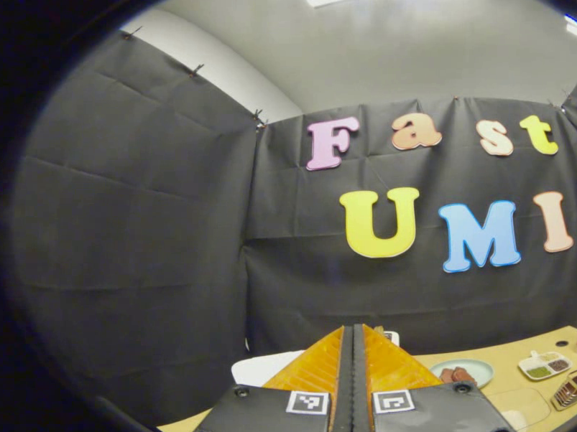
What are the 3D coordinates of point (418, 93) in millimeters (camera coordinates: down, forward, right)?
(-1821, 2172, 1495)

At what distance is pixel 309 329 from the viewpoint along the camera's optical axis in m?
0.972

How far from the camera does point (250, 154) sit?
1430 mm

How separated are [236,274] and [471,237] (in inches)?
45.68

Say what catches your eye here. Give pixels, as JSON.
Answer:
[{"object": "tabletop", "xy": [519, 384]}]

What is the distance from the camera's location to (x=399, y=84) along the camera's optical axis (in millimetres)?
2148

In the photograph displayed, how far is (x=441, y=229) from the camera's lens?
803 millimetres

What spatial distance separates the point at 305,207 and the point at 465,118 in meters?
1.044

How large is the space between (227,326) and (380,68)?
10.075ft

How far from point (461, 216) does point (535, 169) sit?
55.1cm

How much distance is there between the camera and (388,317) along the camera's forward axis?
822 millimetres

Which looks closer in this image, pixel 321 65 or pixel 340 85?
pixel 321 65

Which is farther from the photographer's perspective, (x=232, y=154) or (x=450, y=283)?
(x=232, y=154)

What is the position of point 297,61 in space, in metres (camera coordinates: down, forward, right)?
(-2.161, 2.244, -0.063)

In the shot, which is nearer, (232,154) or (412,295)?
(412,295)

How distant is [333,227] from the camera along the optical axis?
41.37 inches

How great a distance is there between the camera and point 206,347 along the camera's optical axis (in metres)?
0.891

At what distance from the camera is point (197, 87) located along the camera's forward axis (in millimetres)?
1053
